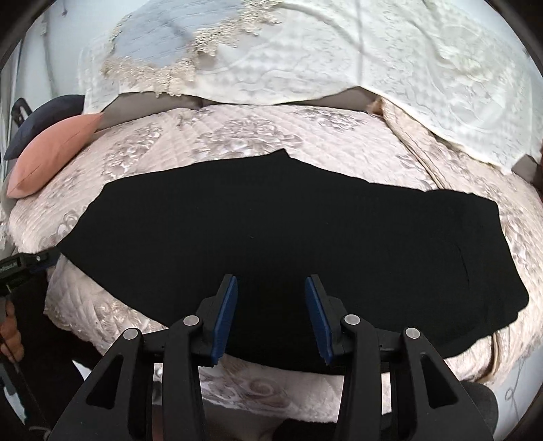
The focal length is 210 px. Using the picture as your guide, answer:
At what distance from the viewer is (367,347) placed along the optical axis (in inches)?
2.34

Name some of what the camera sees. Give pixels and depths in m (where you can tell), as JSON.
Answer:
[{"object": "salmon pink cushion", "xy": [51, 159]}, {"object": "quilted pale pink bed cover", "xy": [238, 142], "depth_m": 0.330}]

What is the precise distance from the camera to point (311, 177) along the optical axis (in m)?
0.228

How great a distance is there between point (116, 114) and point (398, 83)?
3.084ft

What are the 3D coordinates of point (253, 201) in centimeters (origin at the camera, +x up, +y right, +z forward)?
(2.7, -1.7, 21.7)

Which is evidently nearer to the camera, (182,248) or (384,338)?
(384,338)

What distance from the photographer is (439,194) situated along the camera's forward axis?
184mm

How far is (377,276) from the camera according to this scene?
0.482ft

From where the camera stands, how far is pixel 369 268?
15.2cm

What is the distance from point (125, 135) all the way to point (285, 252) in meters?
0.604

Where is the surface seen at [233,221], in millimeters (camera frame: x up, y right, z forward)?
(6, -34, 201)

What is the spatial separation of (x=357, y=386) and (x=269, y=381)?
0.101 metres

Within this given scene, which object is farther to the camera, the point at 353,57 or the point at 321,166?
the point at 353,57

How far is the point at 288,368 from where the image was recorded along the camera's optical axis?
0.121 meters

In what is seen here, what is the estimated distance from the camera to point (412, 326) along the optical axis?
11.6 centimetres

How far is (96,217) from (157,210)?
12.2 centimetres

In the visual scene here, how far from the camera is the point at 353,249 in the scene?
16.6 cm
